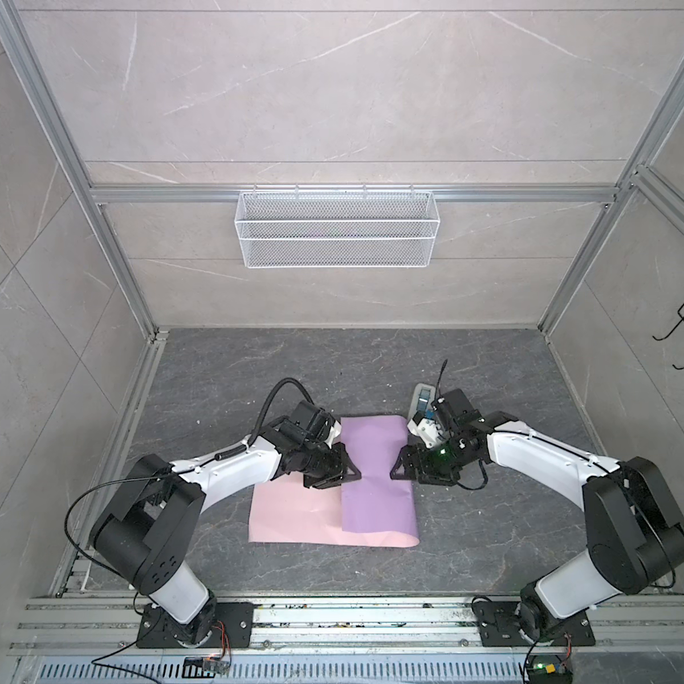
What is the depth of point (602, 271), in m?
1.035
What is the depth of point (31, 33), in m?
0.724
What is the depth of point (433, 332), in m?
1.221
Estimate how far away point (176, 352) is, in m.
1.178
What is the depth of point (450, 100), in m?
0.799
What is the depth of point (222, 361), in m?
1.157
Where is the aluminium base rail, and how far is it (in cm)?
(296, 639), 74.3 cm
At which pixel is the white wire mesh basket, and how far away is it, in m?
(271, 236), 0.952 m
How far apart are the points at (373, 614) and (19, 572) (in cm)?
65.5
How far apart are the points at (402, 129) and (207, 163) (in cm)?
41.5
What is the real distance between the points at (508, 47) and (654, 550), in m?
0.821
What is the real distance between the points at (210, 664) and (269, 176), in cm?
95.4
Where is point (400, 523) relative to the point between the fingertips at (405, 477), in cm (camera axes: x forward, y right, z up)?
-7.7, -2.3, -6.7
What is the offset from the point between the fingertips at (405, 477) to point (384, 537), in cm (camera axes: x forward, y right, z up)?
-2.7, -4.8, -11.4
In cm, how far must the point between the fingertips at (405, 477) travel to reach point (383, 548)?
14.5
